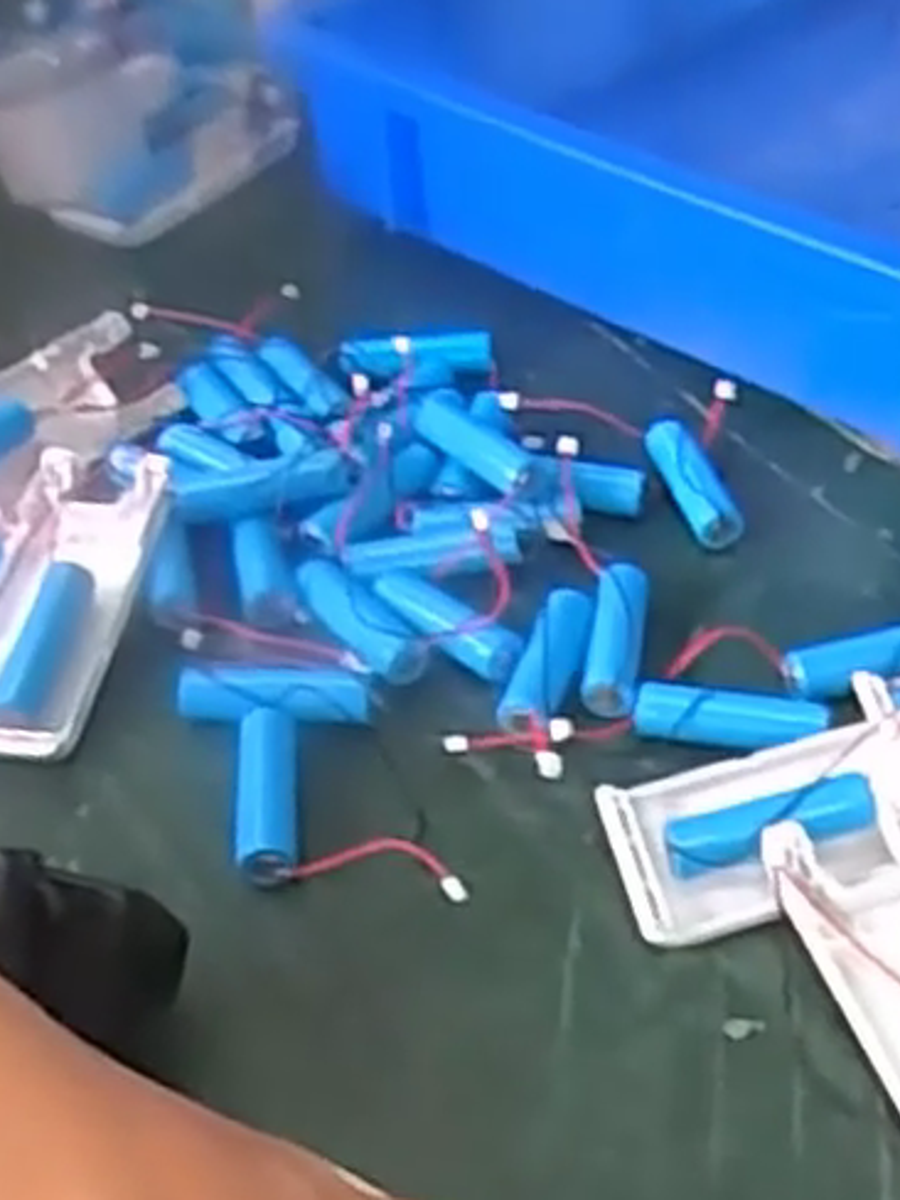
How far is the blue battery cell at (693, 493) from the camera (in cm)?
50.1
